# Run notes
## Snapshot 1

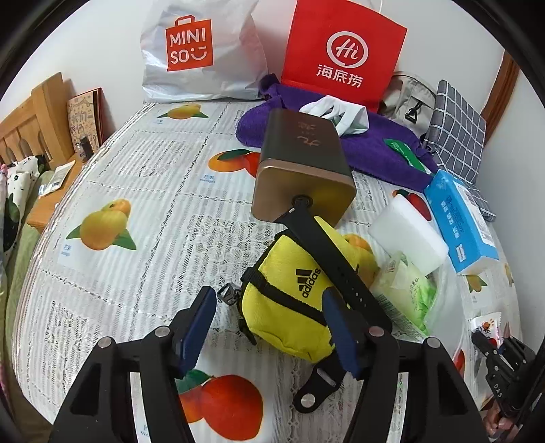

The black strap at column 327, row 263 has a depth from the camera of 6 inches.
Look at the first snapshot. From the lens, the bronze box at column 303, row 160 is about 6 inches away.
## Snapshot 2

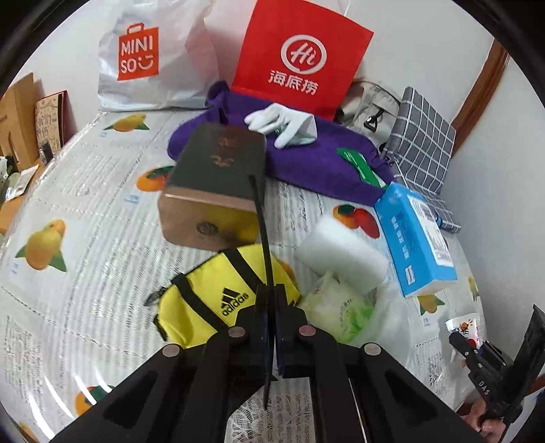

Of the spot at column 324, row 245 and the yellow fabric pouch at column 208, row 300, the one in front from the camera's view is the yellow fabric pouch at column 208, row 300.
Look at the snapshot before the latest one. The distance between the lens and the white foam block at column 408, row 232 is 7 inches.
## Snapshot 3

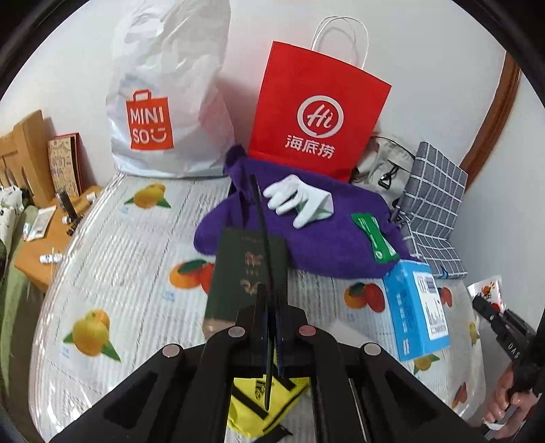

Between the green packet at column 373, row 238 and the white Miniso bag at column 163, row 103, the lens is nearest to the white Miniso bag.
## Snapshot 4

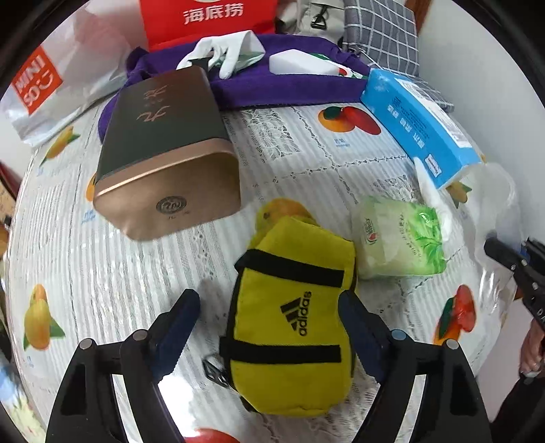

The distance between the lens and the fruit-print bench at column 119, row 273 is 5 inches.
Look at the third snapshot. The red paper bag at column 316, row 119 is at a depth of 13 inches.
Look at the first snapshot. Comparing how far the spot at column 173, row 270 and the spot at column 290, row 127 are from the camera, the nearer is the spot at column 173, row 270.
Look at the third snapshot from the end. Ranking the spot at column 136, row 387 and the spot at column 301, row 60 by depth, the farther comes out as the spot at column 301, row 60.
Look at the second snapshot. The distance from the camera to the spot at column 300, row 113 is 11 inches.
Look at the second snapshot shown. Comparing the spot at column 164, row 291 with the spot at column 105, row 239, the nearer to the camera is the spot at column 164, row 291.
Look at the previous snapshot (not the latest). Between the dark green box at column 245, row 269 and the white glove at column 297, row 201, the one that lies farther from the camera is the white glove.
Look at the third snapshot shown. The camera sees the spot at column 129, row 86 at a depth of 7 inches.
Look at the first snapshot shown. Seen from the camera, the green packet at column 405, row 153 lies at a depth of 13 inches.
